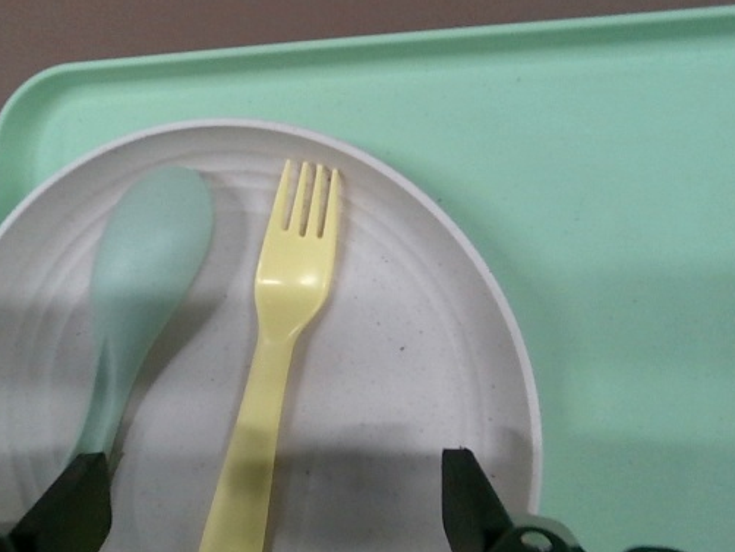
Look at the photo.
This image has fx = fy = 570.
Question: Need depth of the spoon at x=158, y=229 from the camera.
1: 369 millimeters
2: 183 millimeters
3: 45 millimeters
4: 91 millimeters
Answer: 2

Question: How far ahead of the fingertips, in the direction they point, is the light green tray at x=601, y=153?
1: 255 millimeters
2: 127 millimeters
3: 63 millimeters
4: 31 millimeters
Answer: 4

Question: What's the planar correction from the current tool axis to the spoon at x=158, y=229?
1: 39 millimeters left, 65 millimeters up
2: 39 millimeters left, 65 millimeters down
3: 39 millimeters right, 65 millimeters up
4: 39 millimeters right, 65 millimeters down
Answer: 1

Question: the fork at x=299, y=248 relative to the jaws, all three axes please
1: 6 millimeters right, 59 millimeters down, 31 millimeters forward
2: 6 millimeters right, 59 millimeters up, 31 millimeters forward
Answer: 2

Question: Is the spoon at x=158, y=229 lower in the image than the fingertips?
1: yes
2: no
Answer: 2

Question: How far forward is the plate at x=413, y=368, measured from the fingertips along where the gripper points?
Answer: 27 millimeters.

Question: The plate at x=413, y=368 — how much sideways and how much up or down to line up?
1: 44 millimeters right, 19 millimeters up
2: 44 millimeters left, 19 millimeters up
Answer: 1

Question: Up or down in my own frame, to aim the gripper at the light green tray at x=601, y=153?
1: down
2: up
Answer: 2

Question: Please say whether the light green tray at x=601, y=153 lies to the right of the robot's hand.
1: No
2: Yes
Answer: 2

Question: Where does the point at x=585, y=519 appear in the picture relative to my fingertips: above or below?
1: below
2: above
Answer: 1

